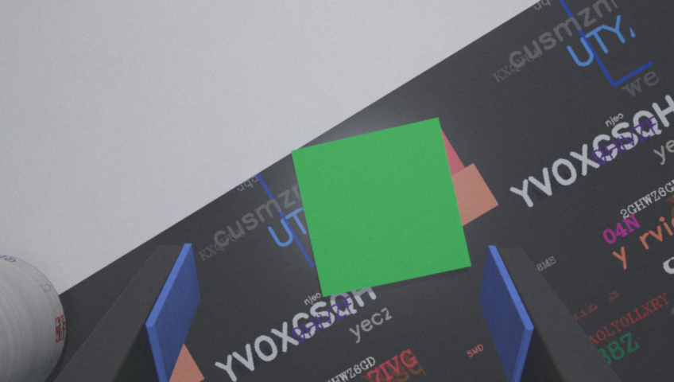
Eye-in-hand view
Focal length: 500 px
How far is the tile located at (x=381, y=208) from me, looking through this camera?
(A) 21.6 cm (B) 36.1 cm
A
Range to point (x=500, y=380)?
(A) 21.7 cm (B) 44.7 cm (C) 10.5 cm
A
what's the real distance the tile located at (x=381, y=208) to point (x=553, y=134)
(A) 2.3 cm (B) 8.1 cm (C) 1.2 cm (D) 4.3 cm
B
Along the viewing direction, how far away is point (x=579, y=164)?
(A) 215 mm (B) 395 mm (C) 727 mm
A
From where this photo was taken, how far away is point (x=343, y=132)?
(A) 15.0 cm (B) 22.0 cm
B
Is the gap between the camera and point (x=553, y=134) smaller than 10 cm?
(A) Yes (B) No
B
